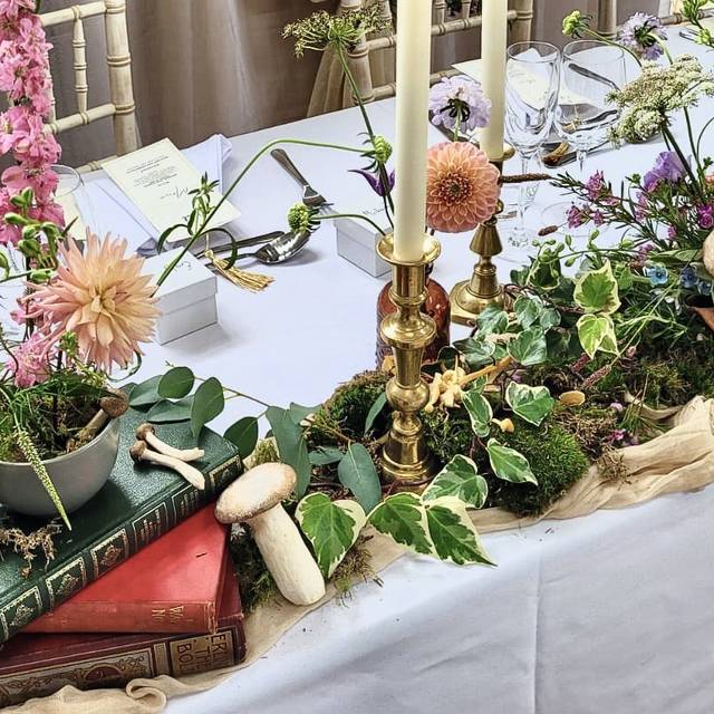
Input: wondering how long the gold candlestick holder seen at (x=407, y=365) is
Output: 6.9 inches
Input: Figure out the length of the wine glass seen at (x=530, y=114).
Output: 7.8 inches
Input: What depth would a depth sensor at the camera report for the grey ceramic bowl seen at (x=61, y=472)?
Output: 42.6 inches
